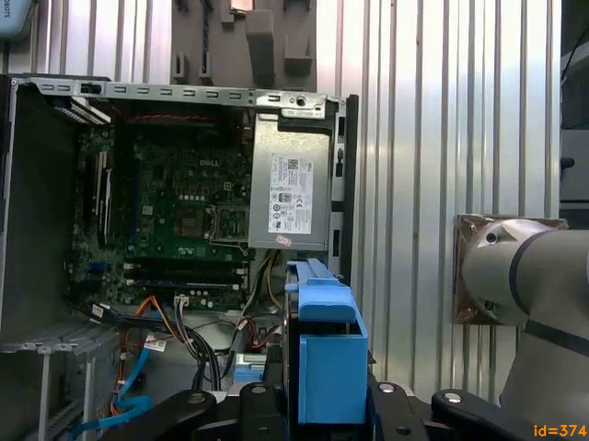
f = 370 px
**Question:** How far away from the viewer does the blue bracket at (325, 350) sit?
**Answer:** 108 mm.

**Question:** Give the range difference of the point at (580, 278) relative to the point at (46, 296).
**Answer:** -89 mm.

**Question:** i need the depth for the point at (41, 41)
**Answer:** 522 mm.

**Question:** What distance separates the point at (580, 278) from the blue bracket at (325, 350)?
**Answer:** 361 mm.

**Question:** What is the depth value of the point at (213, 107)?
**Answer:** 362 mm.

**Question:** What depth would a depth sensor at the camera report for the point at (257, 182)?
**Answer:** 366 mm.

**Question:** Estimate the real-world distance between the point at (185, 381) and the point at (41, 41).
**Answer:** 532 mm.

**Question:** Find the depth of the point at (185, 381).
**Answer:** 514 mm.

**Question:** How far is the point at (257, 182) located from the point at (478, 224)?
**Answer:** 344 mm.

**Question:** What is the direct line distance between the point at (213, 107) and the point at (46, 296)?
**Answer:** 309 mm.

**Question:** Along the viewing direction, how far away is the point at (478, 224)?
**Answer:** 523 mm.

